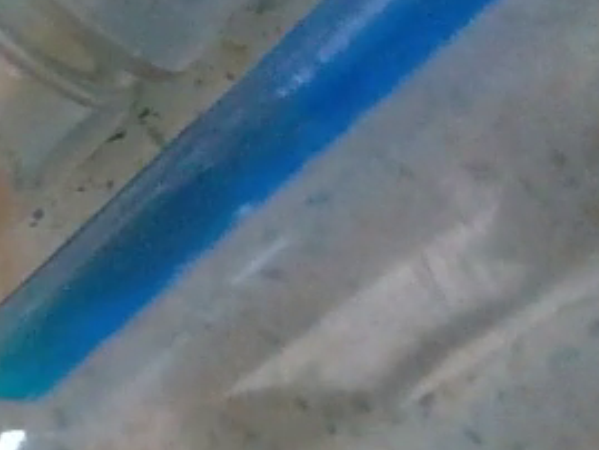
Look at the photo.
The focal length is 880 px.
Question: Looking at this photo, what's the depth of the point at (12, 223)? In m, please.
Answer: 0.137 meters

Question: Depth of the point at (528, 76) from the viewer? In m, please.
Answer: 0.114 meters

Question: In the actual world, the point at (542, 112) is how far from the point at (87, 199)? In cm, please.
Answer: 6.5 centimeters

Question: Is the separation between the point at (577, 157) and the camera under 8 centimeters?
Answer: Nope

